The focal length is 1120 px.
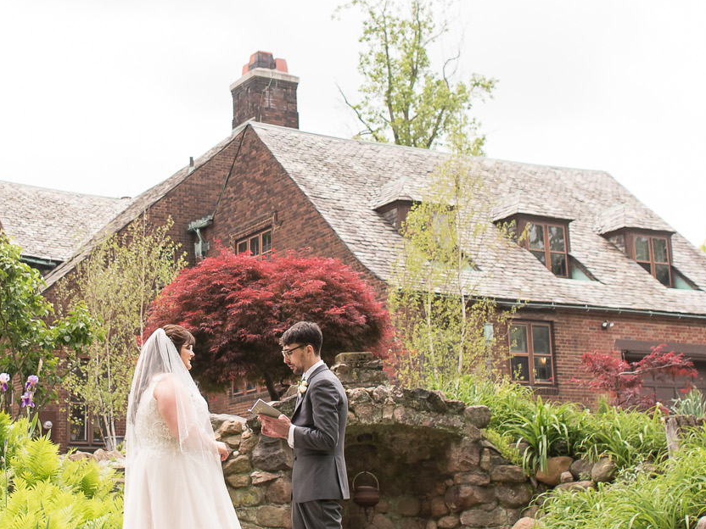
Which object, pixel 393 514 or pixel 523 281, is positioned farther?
pixel 523 281

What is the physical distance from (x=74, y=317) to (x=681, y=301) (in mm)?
15145

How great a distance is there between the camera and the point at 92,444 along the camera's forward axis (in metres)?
26.1

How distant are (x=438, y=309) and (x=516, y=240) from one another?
20.7 ft

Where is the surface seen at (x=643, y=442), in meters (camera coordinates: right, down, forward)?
(3.03, 1.87, 12.13)

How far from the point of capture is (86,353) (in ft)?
71.1

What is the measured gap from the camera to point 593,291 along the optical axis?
80.4 ft

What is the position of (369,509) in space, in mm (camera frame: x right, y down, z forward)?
(173, 2793, 12919)

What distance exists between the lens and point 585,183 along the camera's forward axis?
30.6 metres

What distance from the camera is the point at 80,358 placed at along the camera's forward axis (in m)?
21.2

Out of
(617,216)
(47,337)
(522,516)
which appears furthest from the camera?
(617,216)

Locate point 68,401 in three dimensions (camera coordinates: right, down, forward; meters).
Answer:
(-6.61, 3.18, 25.63)

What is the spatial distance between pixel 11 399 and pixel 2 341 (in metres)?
2.20

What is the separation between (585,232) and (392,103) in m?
12.6

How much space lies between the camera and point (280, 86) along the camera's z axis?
2848 centimetres

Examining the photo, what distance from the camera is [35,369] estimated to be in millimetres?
16027

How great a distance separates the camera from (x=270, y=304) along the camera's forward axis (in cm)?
1573

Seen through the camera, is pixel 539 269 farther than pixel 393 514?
Yes

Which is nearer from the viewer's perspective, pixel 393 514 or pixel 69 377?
pixel 393 514

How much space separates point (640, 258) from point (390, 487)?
15.8m

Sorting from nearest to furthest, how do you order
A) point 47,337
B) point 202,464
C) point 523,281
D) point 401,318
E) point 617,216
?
point 202,464 < point 47,337 < point 401,318 < point 523,281 < point 617,216

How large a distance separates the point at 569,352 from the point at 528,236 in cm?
288

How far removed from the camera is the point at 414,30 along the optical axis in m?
38.6
